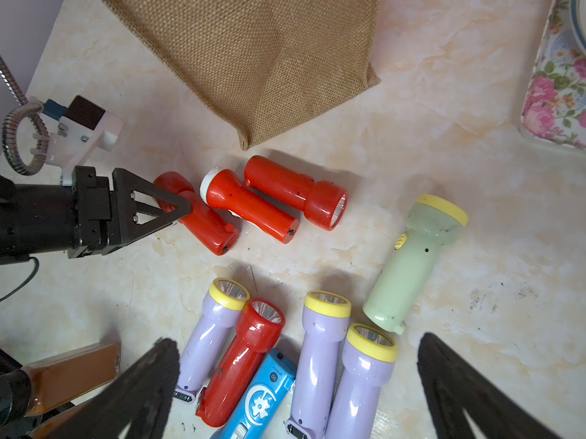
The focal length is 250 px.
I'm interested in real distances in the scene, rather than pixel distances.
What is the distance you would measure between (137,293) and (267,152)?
0.837 feet

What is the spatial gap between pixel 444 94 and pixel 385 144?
83 millimetres

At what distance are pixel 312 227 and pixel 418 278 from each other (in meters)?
0.122

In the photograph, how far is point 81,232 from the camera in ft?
0.686

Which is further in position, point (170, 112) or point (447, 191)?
point (170, 112)

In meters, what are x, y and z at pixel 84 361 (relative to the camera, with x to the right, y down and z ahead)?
(-0.246, 0.157, 0.301)

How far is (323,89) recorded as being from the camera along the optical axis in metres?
0.284

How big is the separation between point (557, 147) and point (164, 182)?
42.9 cm

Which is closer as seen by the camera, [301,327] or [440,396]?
[440,396]

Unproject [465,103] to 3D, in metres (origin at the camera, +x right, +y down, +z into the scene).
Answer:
(0.190, -0.119, 0.263)

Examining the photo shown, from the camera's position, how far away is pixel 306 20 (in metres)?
0.200

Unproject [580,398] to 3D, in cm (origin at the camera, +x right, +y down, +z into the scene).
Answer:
(23.9, 13.9, 20.5)

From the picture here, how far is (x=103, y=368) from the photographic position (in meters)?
0.318

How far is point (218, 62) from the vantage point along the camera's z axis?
21.0 centimetres

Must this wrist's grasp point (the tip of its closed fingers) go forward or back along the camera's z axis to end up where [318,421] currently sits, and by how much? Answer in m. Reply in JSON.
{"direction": "forward", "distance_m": 0.131}

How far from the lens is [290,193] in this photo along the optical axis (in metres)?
0.268

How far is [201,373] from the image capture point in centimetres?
27.3

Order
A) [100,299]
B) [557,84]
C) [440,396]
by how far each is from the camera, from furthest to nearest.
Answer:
[100,299], [557,84], [440,396]

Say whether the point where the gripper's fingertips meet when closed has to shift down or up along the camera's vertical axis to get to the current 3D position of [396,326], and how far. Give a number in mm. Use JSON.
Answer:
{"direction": "down", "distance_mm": 43}

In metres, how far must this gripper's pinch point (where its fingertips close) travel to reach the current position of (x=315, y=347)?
0.154

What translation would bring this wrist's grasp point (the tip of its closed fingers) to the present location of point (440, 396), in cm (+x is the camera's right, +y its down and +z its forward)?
(4.8, 0.9, -1.2)

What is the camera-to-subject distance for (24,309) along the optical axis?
0.403 m

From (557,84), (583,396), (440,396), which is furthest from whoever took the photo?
(557,84)

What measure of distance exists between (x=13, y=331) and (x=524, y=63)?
2.543ft

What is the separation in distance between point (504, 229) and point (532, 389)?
130 mm

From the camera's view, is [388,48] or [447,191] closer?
[447,191]

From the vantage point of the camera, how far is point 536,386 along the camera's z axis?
214 mm
